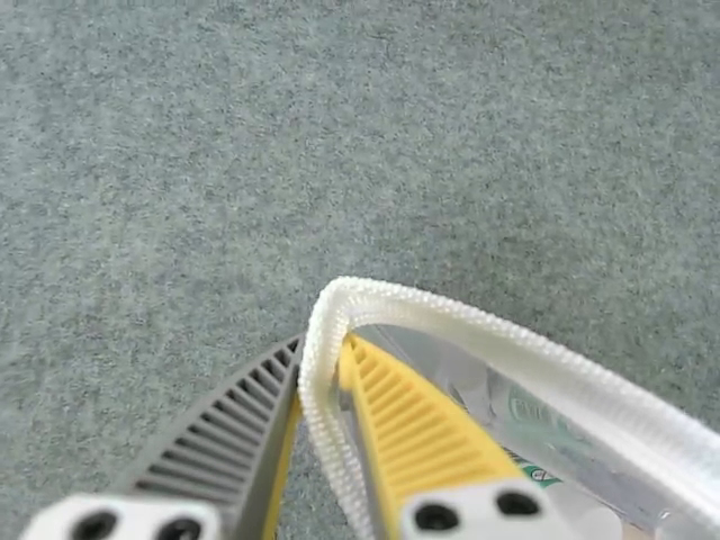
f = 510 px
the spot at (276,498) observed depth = 9.6 centimeters
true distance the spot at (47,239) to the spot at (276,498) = 21.4 centimeters
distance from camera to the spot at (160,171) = 26.8 centimeters
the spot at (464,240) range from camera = 28.1 centimeters
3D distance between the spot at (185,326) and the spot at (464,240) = 15.3 centimeters
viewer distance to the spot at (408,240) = 27.7 centimeters
